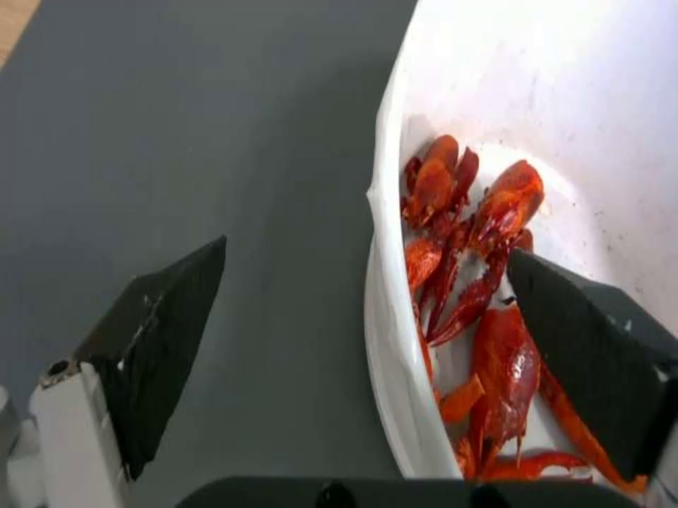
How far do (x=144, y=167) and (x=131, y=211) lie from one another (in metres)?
0.02

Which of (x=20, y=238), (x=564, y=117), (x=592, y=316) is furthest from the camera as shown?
(x=564, y=117)

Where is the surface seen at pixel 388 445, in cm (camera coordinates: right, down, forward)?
(2.4, 6.9, 16.6)

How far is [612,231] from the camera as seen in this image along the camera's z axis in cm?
19.9

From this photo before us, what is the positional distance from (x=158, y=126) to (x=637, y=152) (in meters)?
0.26

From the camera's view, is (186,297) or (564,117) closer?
(186,297)

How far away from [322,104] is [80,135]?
13.3 cm

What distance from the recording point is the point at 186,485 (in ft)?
0.47

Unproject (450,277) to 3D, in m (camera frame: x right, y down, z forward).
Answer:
(0.054, 0.007, 0.166)

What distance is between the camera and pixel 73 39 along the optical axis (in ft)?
0.63

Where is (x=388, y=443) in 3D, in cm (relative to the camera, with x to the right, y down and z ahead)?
(2.4, 6.8, 16.6)

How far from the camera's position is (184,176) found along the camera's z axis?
0.602ft

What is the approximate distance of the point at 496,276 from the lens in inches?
6.66

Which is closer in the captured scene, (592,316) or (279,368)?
(592,316)

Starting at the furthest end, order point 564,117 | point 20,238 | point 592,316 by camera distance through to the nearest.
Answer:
1. point 564,117
2. point 20,238
3. point 592,316

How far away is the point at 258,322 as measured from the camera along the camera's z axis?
0.17m

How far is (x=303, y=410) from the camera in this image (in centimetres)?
16.3

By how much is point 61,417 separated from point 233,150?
147mm

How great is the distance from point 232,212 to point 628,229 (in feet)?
0.73

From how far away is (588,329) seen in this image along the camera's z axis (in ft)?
0.27

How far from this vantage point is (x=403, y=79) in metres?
0.11

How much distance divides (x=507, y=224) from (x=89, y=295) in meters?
0.20
